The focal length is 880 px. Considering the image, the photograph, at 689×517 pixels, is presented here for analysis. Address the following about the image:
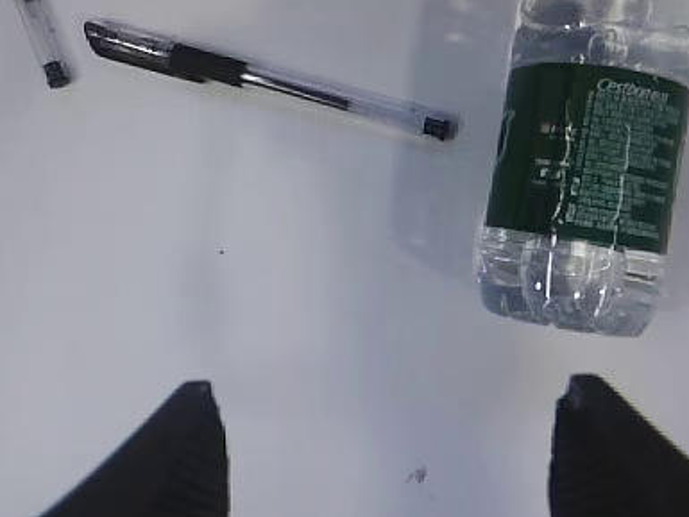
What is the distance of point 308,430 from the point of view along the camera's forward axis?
0.346m

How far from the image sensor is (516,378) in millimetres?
328

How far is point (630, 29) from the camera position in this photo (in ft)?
0.867

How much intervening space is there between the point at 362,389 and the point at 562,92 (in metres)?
0.139

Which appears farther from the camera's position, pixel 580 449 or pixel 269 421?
pixel 269 421

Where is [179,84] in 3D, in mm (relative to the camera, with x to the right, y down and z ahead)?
(-66, -70, 354)

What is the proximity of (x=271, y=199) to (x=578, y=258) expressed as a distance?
0.430ft

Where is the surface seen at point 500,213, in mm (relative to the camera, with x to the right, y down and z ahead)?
(50, -14, 281)

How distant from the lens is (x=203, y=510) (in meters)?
0.108

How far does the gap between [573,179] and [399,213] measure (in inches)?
3.42

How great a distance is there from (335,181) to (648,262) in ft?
0.412

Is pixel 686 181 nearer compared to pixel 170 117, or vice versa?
pixel 686 181

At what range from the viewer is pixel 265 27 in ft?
1.137

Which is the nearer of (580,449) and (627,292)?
(580,449)

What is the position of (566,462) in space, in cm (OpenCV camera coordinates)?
(2.7, 2.5, 10.9)

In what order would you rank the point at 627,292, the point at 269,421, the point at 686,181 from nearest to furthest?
the point at 627,292 < the point at 686,181 < the point at 269,421

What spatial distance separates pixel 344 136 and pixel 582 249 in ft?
0.372

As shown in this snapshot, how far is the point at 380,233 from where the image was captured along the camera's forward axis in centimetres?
33.8

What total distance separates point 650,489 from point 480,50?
0.264 meters

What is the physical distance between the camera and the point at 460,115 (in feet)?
1.085

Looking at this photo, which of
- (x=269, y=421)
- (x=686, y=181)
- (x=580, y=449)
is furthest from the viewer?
(x=269, y=421)

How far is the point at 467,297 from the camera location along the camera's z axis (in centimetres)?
33.1

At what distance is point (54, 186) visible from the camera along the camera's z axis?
0.367 meters
